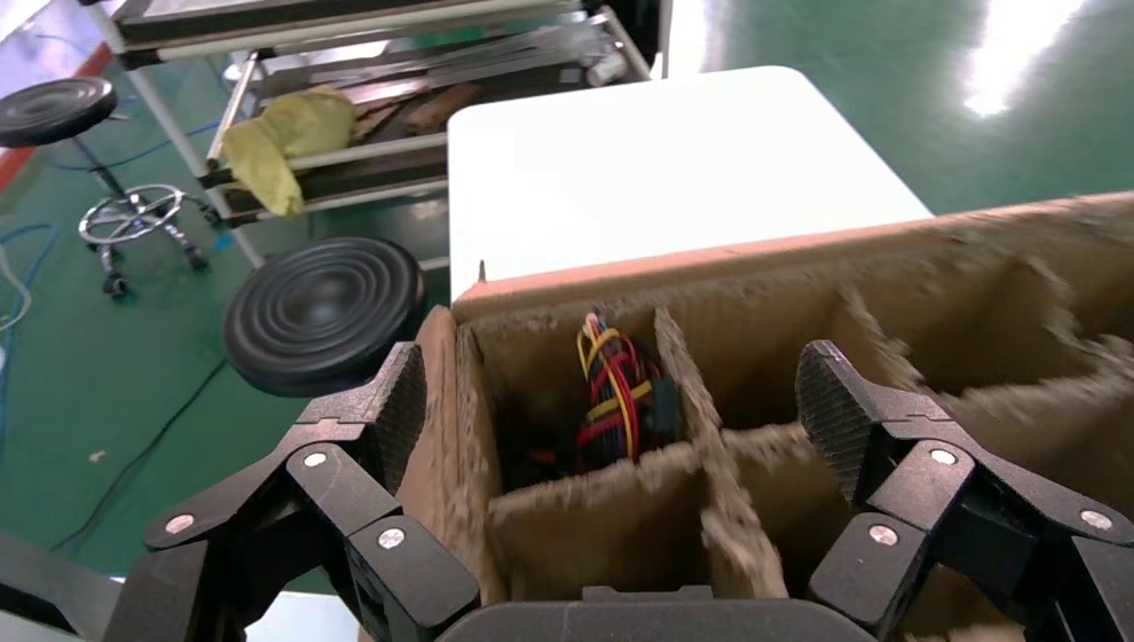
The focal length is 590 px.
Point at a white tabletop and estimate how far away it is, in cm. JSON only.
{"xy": [667, 173], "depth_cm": 81.1}
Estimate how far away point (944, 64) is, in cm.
237.8
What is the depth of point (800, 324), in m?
0.301
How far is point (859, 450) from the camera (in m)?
0.118
